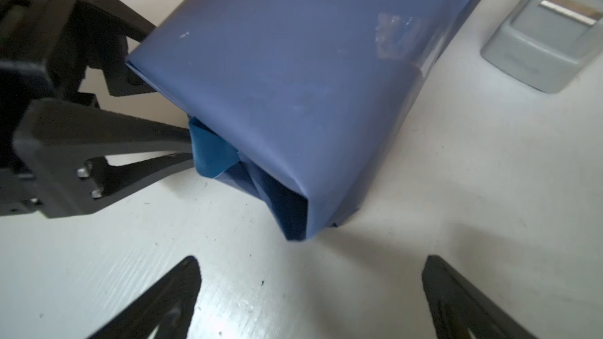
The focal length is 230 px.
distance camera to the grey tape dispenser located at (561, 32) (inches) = 4.9
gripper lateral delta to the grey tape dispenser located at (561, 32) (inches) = right: 5.4
